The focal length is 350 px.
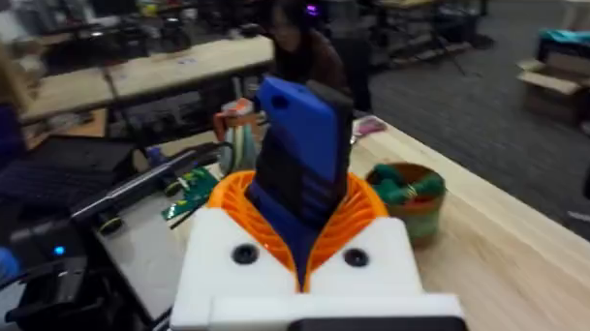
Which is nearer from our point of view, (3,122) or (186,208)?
(186,208)

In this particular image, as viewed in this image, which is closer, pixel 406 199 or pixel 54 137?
pixel 406 199

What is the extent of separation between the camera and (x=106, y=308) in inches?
14.15

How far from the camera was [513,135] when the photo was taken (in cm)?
245.6

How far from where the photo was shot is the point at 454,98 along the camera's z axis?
123.23 inches

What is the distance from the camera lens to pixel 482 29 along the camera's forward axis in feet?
16.337

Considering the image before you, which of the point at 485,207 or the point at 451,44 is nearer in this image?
the point at 485,207

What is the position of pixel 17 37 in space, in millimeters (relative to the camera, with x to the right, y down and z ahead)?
(-2813, -1306, 3579)

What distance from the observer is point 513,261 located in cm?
59.0

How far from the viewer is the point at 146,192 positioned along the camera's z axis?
33.1 cm

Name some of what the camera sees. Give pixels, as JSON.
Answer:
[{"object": "phone case", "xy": [300, 164]}]

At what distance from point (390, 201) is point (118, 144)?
0.910m

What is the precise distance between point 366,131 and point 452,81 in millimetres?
2857

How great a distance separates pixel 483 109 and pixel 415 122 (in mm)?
588

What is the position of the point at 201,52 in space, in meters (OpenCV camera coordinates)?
(-0.693, -0.834, 2.608)

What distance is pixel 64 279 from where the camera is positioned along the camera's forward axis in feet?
1.201

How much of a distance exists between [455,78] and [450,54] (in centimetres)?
73.7

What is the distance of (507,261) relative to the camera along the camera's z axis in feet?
1.940
